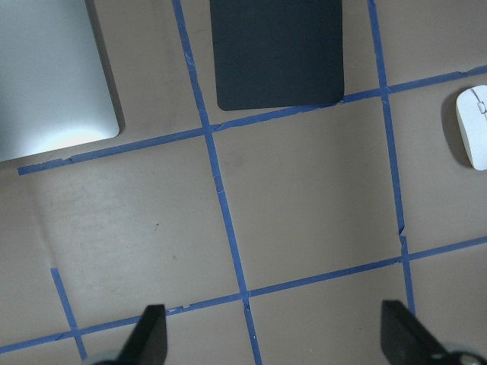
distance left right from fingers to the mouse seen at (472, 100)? 28.3 cm to the right
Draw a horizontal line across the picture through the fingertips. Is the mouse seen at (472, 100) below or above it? above
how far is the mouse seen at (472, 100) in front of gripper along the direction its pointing ~31.4 cm
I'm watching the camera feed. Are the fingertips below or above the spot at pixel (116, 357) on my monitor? above
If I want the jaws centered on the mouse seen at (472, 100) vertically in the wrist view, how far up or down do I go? 13.0 cm up
